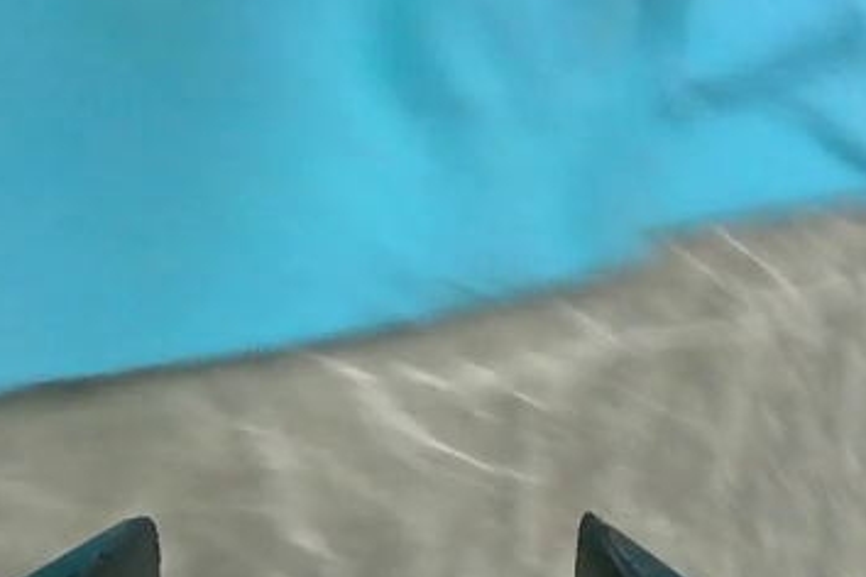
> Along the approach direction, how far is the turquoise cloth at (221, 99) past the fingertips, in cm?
About 14.1 centimetres.
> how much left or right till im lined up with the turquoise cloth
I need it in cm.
4.1 centimetres left or so.
